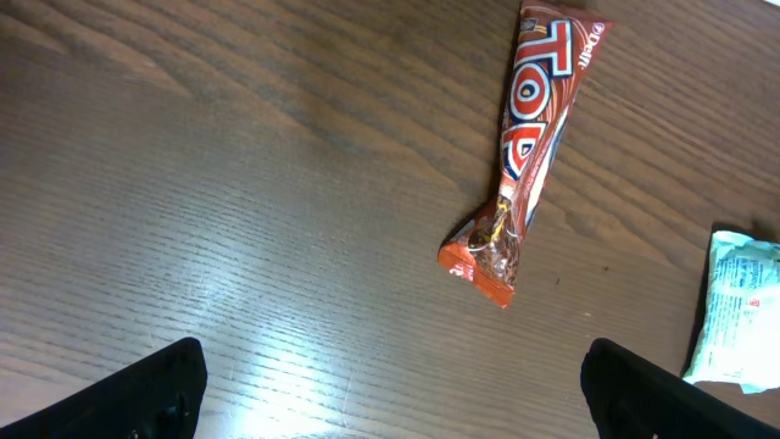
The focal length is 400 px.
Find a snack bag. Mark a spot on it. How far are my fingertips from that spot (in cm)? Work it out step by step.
Where the fingertips would meet: pixel (389, 360), depth ≈ 9.5 cm
Snack bag: pixel (737, 348), depth ≈ 29.4 cm
Forward = object depth - fingertip depth = 29.4 - 9.5 = 19.9 cm
Right of the fingertips ≈ 26.0 cm
Down from the fingertips ≈ 6.2 cm
Distance = √(forward² + right² + down²) = √(19.9² + 26.0² + 6.2²) = 33.3 cm
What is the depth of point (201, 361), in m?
0.097
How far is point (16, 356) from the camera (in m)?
0.224
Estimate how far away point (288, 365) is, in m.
0.255
